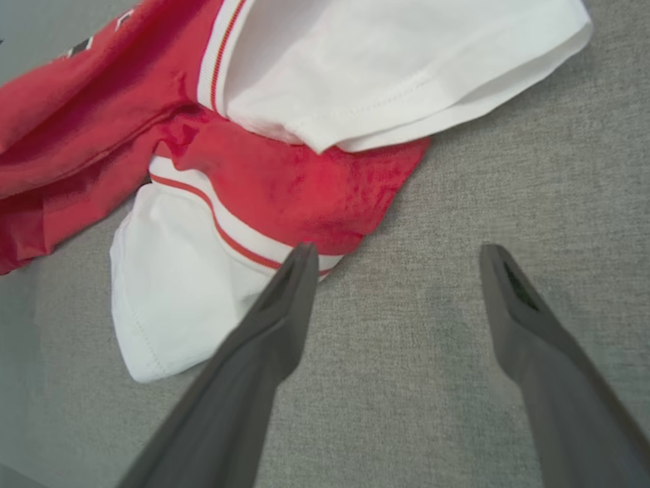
<question>Out of the surface at 532,333 and the surface at 203,349, which one is the farther away?</question>
<answer>surface at 203,349</answer>
<question>Kindly provide the distance between the surface at 355,297 and the surface at 328,133. In cm, please. Round it.</question>
<answer>7</answer>
<question>Is it more than 50 cm from the camera to the surface at 150,160? (yes/no)</question>
<answer>No.</answer>
<question>What distance separates the surface at 134,332 from the camera in cm? Round it.</question>
<answer>21</answer>
